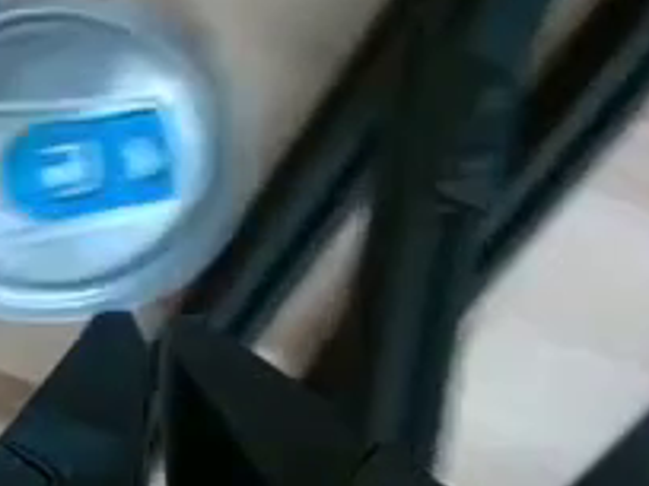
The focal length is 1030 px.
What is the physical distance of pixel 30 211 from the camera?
0.143 m

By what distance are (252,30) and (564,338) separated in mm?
166

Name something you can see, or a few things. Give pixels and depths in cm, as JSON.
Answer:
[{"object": "blue-topped silver can", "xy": [27, 185], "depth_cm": 14.0}]

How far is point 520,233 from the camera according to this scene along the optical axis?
0.335 m

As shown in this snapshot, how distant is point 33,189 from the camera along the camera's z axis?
14.1 centimetres

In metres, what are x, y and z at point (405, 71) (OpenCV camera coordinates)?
(0.018, -0.042, 0.262)

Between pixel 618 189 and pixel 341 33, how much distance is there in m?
0.106

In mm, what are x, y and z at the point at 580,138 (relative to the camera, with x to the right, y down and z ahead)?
(70, -31, 321)

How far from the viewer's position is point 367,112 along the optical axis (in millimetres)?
301

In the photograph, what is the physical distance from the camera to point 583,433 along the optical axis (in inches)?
16.84

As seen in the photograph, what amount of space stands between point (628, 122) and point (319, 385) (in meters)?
0.123

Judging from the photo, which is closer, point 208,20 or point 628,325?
point 208,20

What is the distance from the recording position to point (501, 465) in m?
0.425

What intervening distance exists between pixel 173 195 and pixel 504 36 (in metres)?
0.136

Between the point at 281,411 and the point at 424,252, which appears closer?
the point at 281,411

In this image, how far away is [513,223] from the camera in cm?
33.3

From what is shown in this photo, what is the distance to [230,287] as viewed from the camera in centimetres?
32.1

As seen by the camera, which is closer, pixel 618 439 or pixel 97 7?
pixel 97 7
